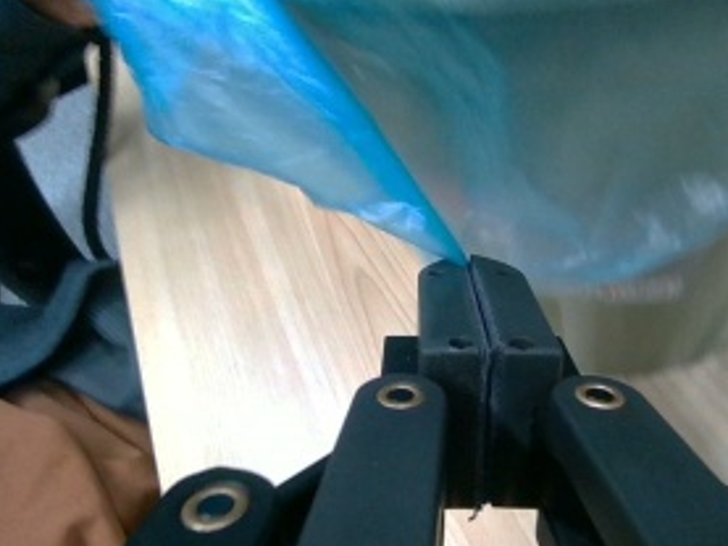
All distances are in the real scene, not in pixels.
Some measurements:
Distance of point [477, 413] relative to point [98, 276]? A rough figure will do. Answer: approximately 36 cm
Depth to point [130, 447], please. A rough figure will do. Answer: approximately 31 cm
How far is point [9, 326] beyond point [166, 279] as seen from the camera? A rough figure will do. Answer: approximately 6 cm
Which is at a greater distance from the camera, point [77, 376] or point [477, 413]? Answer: point [77, 376]
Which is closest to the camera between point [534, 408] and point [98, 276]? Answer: point [534, 408]
